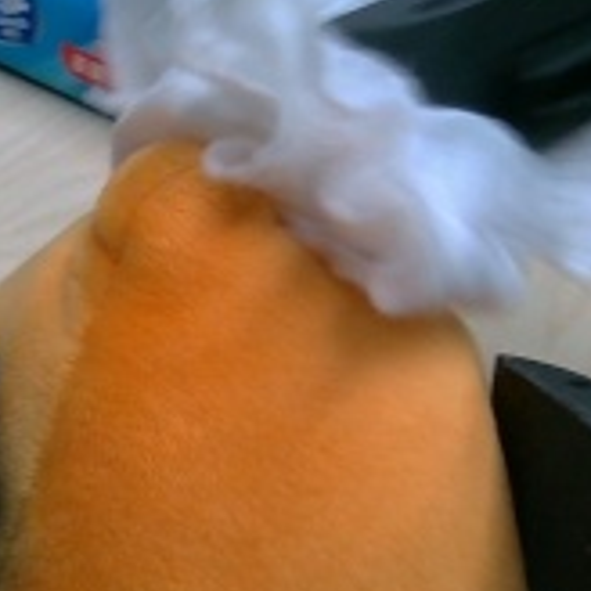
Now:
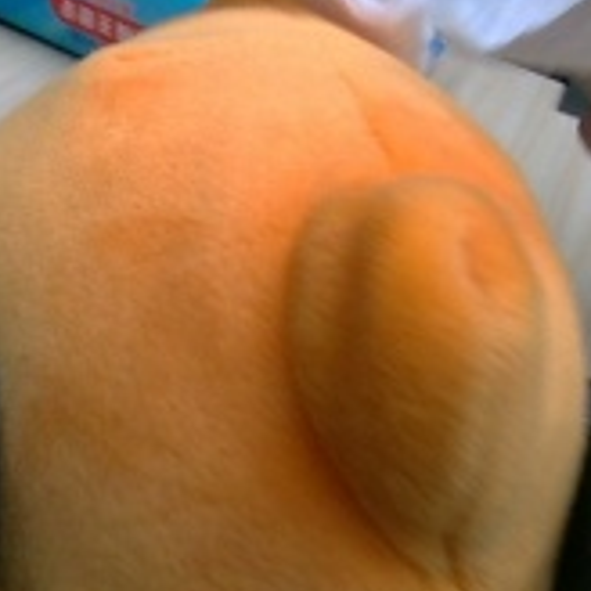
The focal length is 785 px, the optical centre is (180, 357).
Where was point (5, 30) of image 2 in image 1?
[19, 81]
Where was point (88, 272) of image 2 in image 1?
[92, 396]
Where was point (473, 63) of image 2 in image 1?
hidden
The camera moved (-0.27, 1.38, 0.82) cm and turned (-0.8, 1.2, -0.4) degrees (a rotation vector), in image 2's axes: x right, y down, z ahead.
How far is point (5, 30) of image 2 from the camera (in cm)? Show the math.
In image 1: (19, 81)
Lens distortion: small
Without the rotation = (19, 81) rotated by (0.8, -1.2, 0.4) degrees = (3, 66)
Parallax in y = 66 - 30 = 36 px
Pixels from centre = 66 - 357 = -291 px
Depth = (focal length * move down - pixels from centre * move ahead) / parallax = (785 * 1.38 - (-291) * 0.82) / 36 = (1083.3 - (-238.62)) / 36 = 1321.92 / 36 = 36.7 cm
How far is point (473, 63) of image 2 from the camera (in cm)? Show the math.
In image 1: hidden, so can't triangulate
Estimated depth ≈ 42.0 cm
